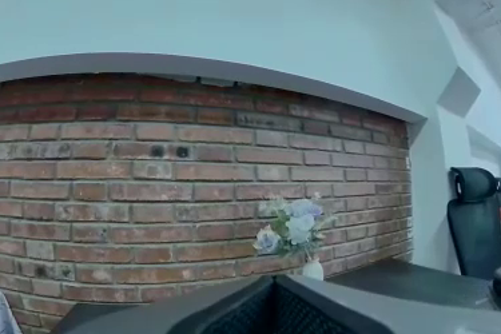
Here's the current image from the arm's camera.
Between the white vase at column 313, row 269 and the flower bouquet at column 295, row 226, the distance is seventeen centimetres.
